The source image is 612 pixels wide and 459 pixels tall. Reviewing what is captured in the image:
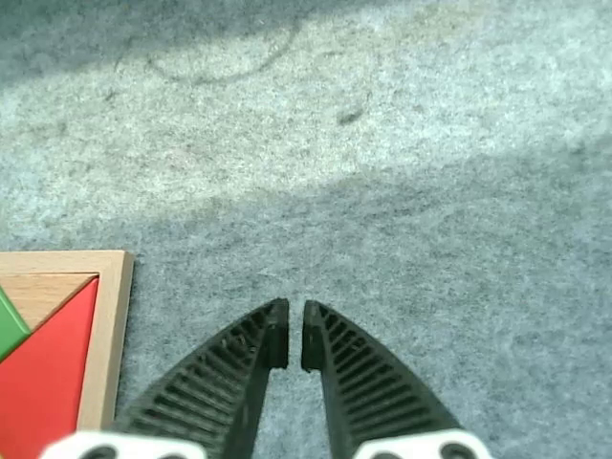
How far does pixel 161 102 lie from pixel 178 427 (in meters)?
0.172

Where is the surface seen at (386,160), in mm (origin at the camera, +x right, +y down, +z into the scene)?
(31, -31, 193)

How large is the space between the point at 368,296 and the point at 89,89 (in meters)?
0.172

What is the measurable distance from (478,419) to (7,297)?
0.635ft

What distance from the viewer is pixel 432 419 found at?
8.2 cm

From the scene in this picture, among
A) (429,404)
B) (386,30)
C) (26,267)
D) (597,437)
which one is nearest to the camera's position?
(429,404)

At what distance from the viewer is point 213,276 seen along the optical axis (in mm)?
184

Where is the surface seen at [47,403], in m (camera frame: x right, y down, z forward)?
(-0.103, 0.066, 0.165)

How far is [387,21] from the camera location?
0.215 meters

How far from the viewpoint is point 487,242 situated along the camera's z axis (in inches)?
7.03

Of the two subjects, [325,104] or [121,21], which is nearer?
[325,104]

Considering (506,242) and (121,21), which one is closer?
(506,242)

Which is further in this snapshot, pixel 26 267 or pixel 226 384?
pixel 26 267

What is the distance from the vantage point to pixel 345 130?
0.652 feet

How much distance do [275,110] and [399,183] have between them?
0.224ft

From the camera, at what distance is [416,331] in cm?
17.1

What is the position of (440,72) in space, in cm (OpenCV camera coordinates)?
(5.8, -7.4, 20.4)

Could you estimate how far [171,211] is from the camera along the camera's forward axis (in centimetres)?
19.4

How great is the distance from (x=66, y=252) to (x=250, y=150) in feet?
0.295

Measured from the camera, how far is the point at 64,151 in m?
0.208

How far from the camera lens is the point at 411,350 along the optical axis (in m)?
0.169

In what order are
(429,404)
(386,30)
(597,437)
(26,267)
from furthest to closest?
(386,30) > (26,267) > (597,437) > (429,404)

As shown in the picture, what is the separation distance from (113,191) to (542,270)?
18.9 centimetres
